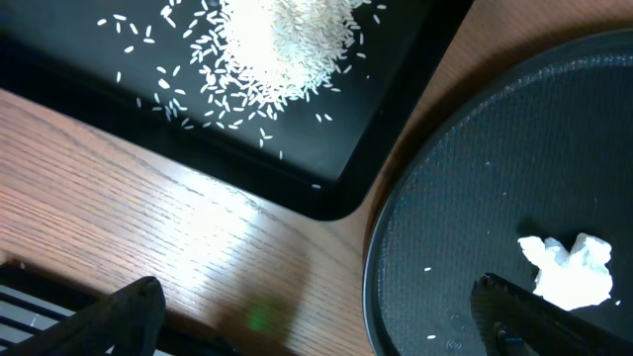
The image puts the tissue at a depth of 25 cm.
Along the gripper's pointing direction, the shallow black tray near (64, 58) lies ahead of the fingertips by 14 cm.
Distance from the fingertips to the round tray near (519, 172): 22 cm.
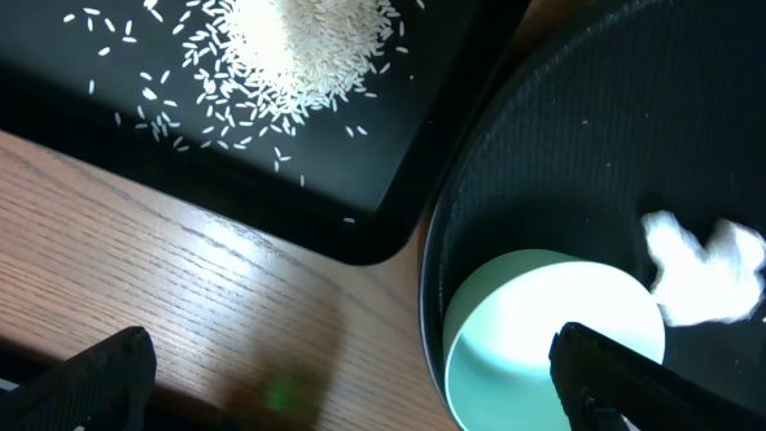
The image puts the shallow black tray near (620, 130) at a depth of 24 cm.
